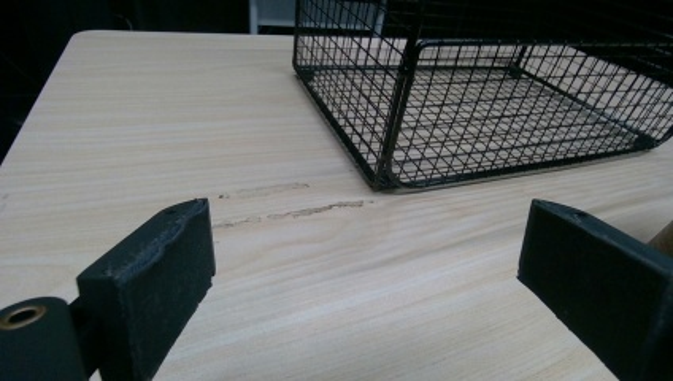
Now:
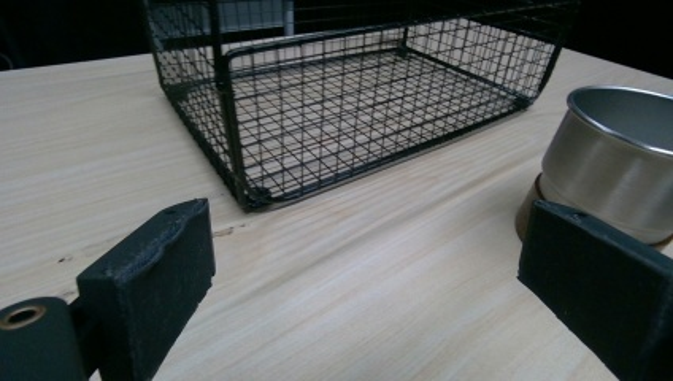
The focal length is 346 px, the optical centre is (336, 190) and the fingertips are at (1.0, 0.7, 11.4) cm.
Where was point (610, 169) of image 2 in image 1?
out of view
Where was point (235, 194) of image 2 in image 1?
[369, 172]
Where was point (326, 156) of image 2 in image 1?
[448, 155]
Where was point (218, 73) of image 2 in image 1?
[406, 59]
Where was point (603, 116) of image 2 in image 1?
out of view
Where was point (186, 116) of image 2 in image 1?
[319, 96]
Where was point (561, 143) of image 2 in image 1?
out of view
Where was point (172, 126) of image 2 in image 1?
[302, 102]
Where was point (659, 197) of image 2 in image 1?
out of view
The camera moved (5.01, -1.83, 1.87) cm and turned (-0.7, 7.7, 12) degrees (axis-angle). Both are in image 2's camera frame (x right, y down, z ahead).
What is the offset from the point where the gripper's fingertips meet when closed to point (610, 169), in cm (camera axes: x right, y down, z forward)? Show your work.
In image 1: out of view, so can't triangulate
Estimated depth ≈ 15.0 cm
Right of the camera ≈ 12.0 cm
Down from the camera ≈ -1.0 cm
Offset = (right, down, depth) − fingertips = (12.0, -1.0, 15.0) − (1.0, 0.7, 11.4) = (11.0, -1.7, 3.6) cm
Between the fingers? no
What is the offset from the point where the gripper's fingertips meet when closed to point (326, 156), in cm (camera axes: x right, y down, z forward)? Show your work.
In image 1: (448, 155)
Lens distortion: small
Without the rotation = (448, 155) rotated by (0.7, -7.7, -12) degrees = (389, 135)
Parallax in x = 389 − 326 = 63 px
Pixels from centre = 389 − 336 = 53 px
Depth = (focal length × move right − pixels from centre × move ahead) ÷ parallax = (346 × 5.01 − 53 × 1.87) ÷ 63 = (1733.46 − 99.11) ÷ 63 = 1634.35 ÷ 63 = 25.9 cm
Right of the camera = (x − centre x) × depth ÷ focal length = (326 − 336) × 25.9 ÷ 346 = -0.7 cm
Down from the camera = (y − centre y) × depth ÷ focal length = (156 − 190) × 25.9 ÷ 346 = -2.5 cm
Offset = (right, down, depth) − fingertips = (-0.7, -2.5, 25.9) − (1.0, 0.7, 11.4) = (-1.7, -3.2, 14.5) cm
Between the fingers? no
